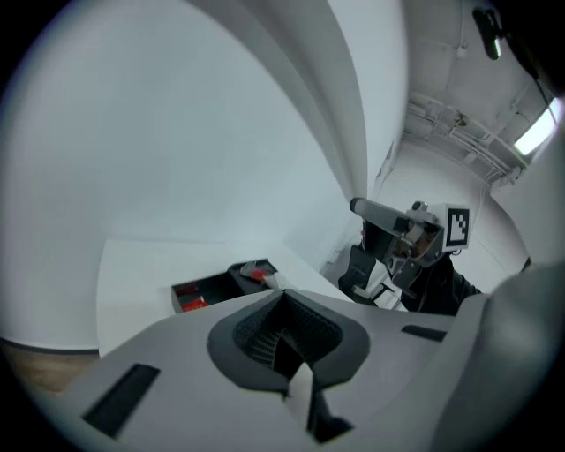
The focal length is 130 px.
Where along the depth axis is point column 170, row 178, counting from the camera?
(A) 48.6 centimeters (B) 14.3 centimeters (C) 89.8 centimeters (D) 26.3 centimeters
D
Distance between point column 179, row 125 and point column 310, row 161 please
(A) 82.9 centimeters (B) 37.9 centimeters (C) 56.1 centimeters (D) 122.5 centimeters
C
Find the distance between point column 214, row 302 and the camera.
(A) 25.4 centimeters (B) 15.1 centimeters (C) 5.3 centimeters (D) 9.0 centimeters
A
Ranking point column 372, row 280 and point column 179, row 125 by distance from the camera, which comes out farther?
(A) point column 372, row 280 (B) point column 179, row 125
A
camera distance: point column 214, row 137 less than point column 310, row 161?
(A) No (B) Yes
B
